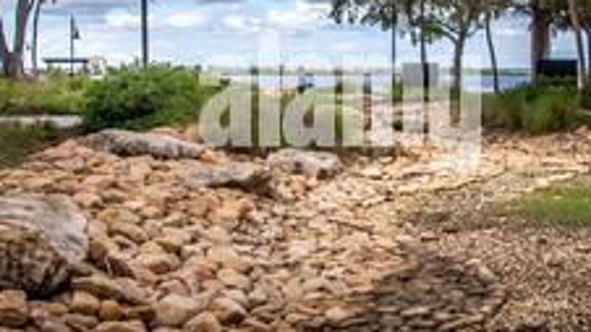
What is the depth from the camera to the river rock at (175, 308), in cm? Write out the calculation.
Edges: (153, 310), (200, 310)
Actual size across the line of sight ~ 30.8 cm
Apparent size = 200 - 153 = 47 px
Focal length ~ 790 px
Distance = focal length * actual size / apparent size = 790 * 30.8 / 47 = 517.7 cm
